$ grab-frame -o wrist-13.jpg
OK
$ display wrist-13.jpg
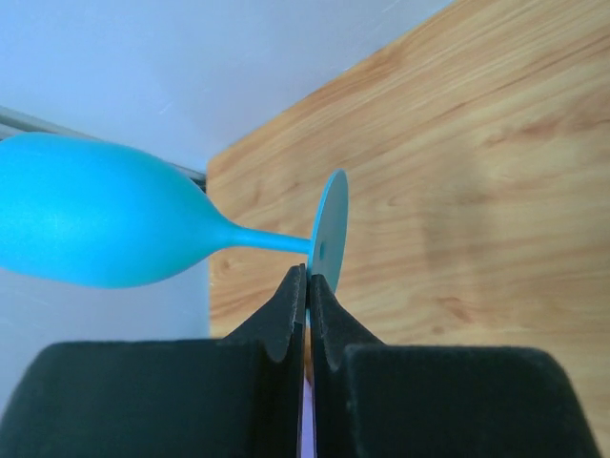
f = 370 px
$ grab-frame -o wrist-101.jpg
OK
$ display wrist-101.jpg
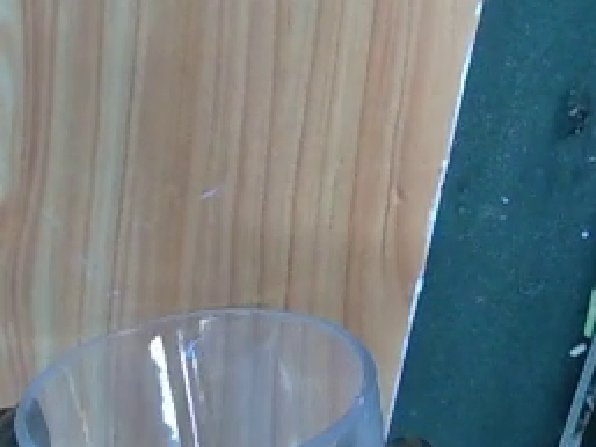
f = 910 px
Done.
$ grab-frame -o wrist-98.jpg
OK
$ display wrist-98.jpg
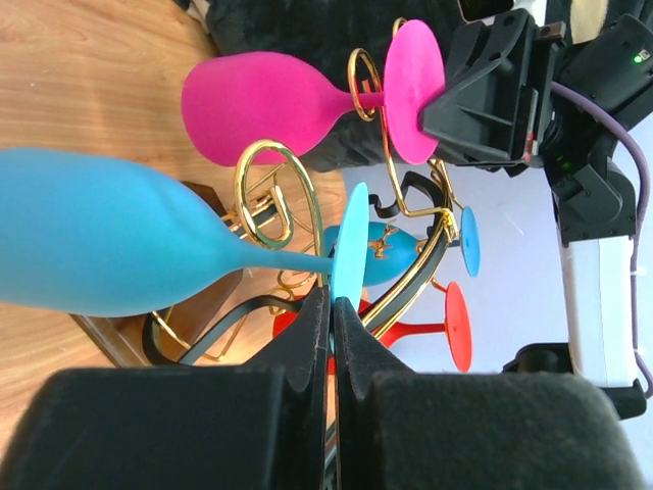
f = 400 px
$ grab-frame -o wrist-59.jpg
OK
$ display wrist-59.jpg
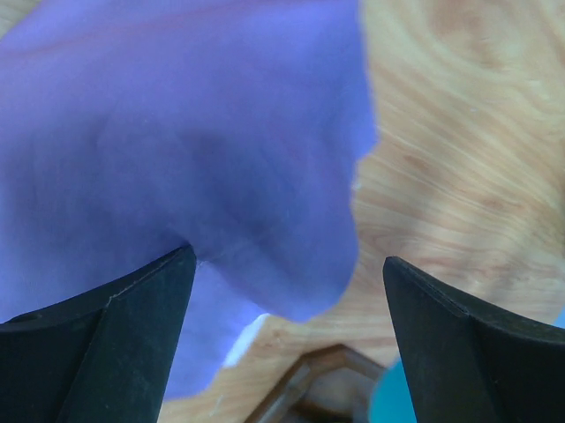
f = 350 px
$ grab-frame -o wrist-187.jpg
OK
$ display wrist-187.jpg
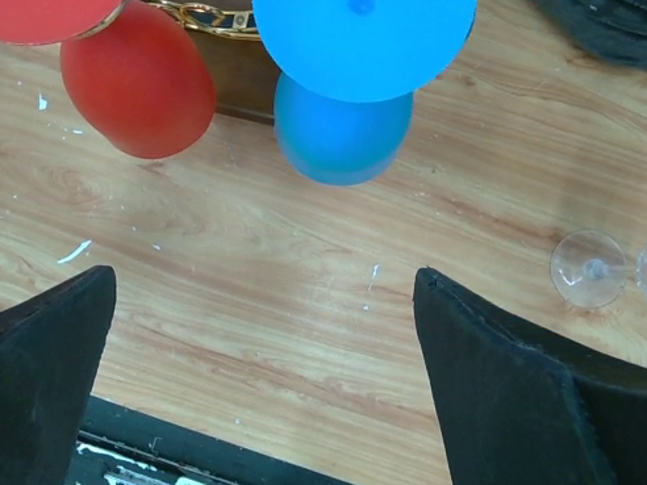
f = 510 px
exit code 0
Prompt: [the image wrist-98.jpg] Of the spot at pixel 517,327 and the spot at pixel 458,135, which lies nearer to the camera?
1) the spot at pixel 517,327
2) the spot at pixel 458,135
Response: 2) the spot at pixel 458,135

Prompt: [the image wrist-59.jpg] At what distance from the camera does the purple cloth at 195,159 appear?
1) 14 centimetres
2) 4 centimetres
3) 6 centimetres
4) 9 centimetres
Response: 1) 14 centimetres

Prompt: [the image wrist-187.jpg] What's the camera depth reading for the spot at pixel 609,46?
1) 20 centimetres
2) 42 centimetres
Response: 2) 42 centimetres

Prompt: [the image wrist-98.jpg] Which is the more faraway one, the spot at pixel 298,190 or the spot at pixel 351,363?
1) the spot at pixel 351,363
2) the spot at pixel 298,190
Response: 2) the spot at pixel 298,190

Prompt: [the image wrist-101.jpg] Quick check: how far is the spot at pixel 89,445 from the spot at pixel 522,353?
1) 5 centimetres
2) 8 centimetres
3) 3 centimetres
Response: 2) 8 centimetres

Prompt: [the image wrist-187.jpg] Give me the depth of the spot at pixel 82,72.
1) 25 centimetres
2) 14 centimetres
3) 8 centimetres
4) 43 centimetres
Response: 1) 25 centimetres

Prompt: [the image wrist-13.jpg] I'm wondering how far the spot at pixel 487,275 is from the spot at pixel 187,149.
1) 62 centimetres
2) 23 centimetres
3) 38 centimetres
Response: 3) 38 centimetres

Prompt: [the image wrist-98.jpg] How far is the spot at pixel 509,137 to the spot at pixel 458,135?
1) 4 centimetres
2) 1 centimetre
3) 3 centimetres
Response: 1) 4 centimetres

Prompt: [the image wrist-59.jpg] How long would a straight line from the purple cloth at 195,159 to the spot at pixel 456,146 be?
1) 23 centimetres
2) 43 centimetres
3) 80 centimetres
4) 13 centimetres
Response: 1) 23 centimetres

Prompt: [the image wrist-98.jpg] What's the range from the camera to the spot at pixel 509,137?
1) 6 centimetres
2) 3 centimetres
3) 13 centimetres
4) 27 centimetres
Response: 4) 27 centimetres

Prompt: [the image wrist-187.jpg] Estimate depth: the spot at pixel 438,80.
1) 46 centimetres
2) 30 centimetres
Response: 1) 46 centimetres

